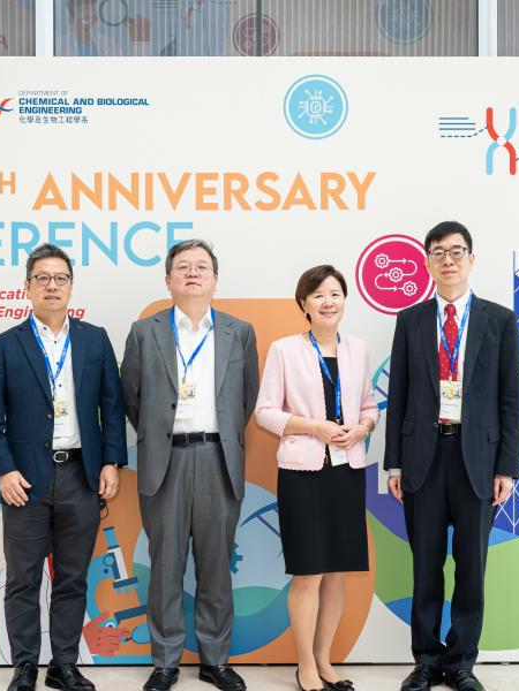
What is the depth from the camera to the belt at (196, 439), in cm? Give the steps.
Opposite edges: (171, 441), (220, 437)
Actual size across the view: about 19.9 cm
Size in pixels = sqrt((220 - 171)^2 + (441 - 437)^2) = 49 px
Focal length: about 800 px
Distance = focal length * actual size / size in pixels = 800 * 19.9 / 49 = 324.9 cm
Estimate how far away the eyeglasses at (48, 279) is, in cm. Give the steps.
Opposite edges: (32, 279), (71, 279)
Actual size across the view: about 16.0 cm
Size in pixels = 71 - 32 = 39 px
Distance = focal length * actual size / size in pixels = 800 * 16.0 / 39 = 328.2 cm
